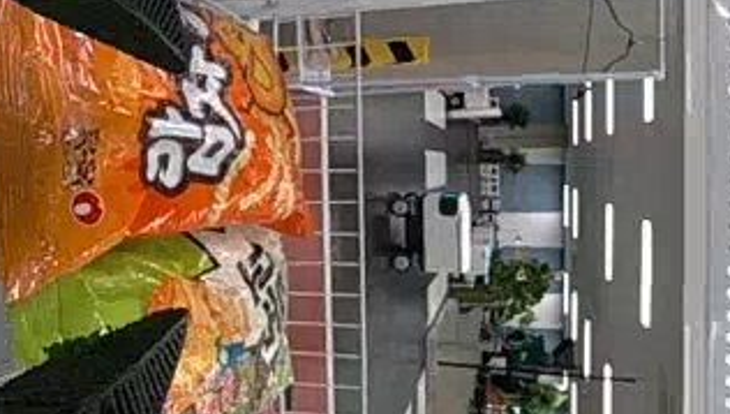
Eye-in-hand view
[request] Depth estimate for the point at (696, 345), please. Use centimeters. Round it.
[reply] 35 centimeters
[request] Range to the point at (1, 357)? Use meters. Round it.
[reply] 0.23 meters
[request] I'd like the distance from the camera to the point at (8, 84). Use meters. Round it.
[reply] 0.19 meters
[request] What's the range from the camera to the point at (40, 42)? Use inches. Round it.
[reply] 8 inches
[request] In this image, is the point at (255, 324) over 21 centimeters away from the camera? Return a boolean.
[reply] true
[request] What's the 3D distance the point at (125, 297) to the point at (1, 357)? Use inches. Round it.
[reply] 2 inches
